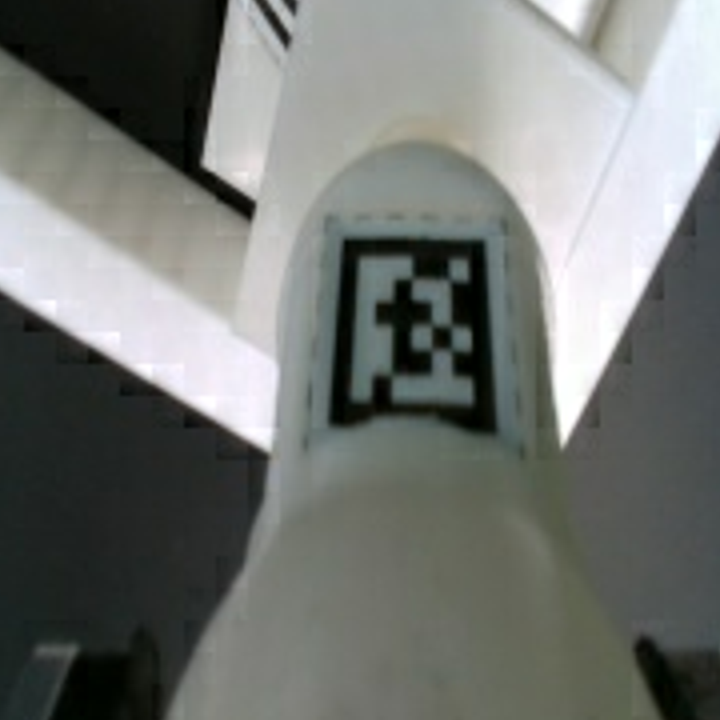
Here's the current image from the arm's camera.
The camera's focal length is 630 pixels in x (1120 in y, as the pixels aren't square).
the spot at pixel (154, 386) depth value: 20.9 cm
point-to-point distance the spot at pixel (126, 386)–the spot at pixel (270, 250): 9.9 cm
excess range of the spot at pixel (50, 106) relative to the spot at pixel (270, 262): 3.0 cm
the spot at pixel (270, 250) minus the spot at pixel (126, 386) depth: -7.7 cm
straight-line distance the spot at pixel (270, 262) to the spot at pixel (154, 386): 9.2 cm
